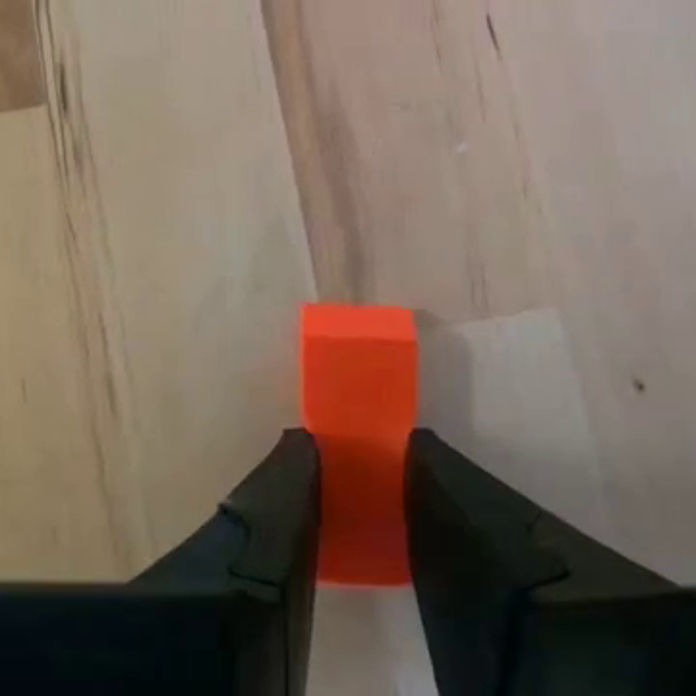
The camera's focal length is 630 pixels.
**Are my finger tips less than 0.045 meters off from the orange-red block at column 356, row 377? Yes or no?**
yes

